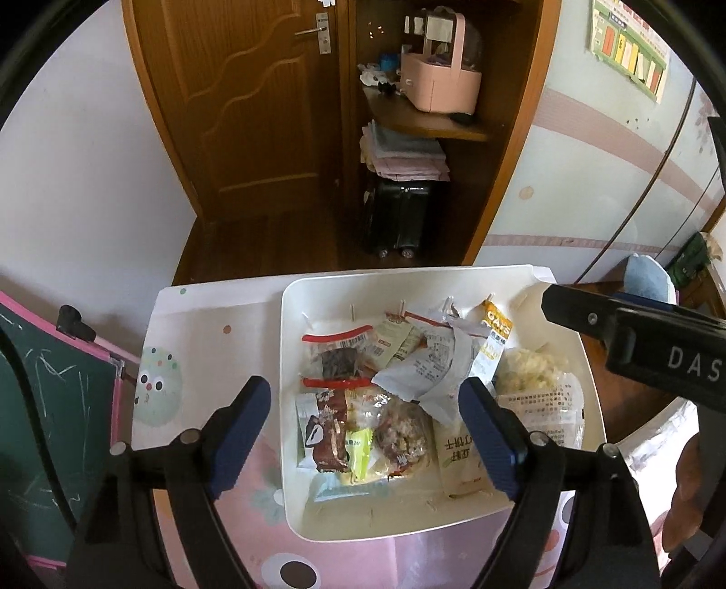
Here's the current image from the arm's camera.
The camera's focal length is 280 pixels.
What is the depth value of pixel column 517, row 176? 62.3 cm
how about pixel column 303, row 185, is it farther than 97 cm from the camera yes
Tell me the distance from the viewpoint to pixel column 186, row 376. 31.0 cm
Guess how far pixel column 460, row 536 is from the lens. 21.5 cm
